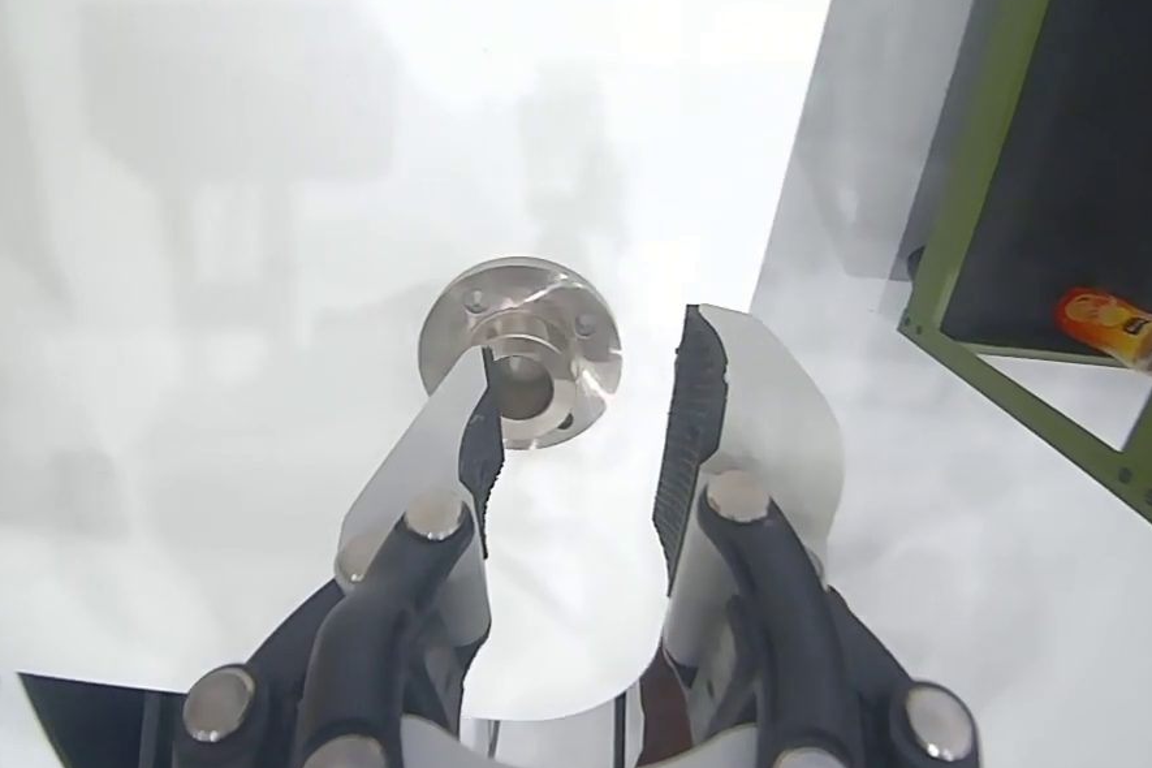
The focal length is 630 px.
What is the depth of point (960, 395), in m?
0.90
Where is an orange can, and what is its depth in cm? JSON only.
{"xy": [1117, 323], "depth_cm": 63.8}
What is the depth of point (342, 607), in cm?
7.5
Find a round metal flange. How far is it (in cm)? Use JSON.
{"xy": [547, 313], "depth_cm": 16.4}
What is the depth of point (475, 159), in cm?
15.6
